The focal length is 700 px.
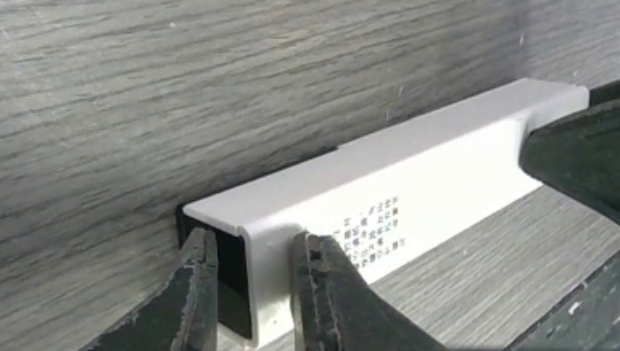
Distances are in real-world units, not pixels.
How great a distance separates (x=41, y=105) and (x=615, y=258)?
32.0 cm

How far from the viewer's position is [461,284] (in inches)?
10.04

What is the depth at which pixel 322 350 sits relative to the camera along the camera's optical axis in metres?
0.087

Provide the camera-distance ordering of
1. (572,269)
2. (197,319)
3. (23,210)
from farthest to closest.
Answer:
(572,269) > (23,210) > (197,319)

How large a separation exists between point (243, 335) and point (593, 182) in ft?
0.366

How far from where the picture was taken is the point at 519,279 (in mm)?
289

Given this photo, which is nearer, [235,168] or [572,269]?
[235,168]

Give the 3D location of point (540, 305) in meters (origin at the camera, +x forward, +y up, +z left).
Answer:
(0.310, -0.057, -0.101)

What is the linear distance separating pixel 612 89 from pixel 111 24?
16.9 centimetres

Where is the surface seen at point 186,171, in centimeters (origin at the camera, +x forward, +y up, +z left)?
(15.5, 0.1, 2.8)

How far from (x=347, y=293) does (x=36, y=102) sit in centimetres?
6.8

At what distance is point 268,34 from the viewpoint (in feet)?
0.536

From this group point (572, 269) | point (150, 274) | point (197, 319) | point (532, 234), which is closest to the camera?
point (197, 319)

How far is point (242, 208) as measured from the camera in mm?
148

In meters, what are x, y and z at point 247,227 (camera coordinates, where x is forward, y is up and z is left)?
(0.139, -0.010, 0.013)

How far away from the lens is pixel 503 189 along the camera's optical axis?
0.669 feet

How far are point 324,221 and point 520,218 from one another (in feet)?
0.490

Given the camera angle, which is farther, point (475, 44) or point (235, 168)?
point (475, 44)

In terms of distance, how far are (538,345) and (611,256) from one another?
0.253ft

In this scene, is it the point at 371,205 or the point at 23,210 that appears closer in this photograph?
the point at 23,210

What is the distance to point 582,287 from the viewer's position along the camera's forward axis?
1.117ft

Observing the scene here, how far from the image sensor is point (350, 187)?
6.20 inches

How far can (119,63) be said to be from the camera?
13.7 cm
